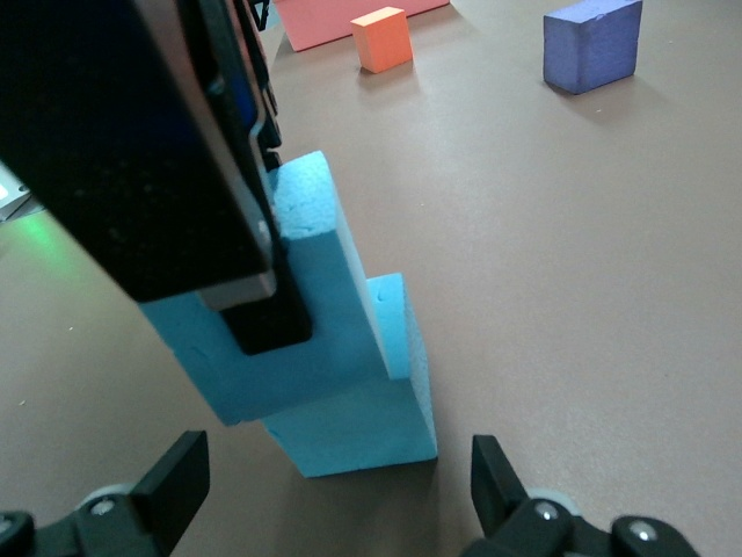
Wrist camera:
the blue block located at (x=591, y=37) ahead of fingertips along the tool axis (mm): 247
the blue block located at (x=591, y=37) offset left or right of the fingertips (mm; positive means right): 201
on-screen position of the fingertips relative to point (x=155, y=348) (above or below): below
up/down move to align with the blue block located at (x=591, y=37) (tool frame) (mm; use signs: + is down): -242
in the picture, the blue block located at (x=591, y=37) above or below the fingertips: above
